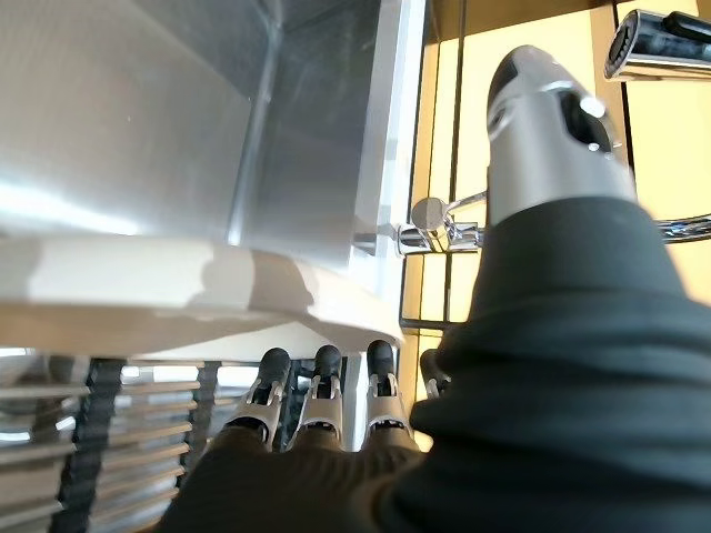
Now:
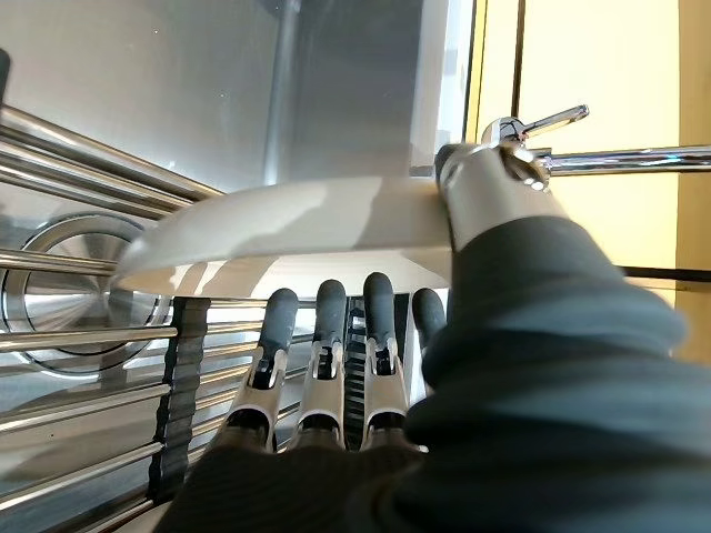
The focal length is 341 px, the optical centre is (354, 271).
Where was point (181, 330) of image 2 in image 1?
[94, 388]
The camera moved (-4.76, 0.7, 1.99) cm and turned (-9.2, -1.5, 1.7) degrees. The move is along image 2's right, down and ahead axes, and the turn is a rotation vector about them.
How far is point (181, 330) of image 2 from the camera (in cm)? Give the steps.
Same point in image 1: (94, 388)
Lens distortion: small
Without the rotation = (94, 388) rotated by (9.2, 1.5, -1.7) degrees = (121, 335)
Disparity in x = 121 - 181 = -60 px
Pixels from centre = 121 - 354 = -233 px
Depth = (focal length * move right - pixels from centre * move ahead) / disparity = (341 * (-4.76) - (-233) * 1.99) / (-60) = (-1623.16 - (-463.67)) / (-60) = -1159.49 / (-60) = 19.3 cm
